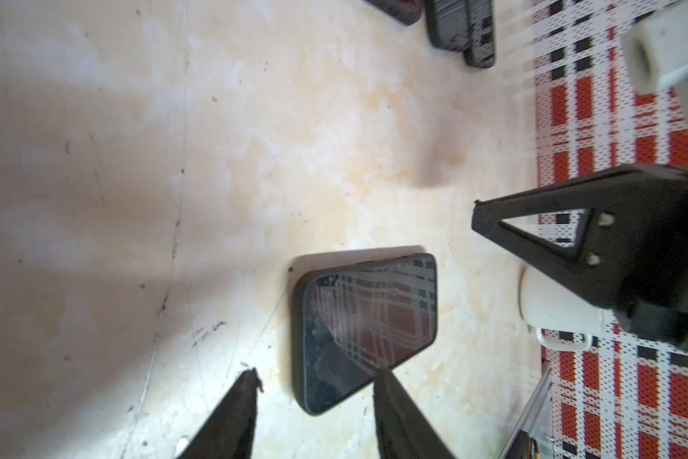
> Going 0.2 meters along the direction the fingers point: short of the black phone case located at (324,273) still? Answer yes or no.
No
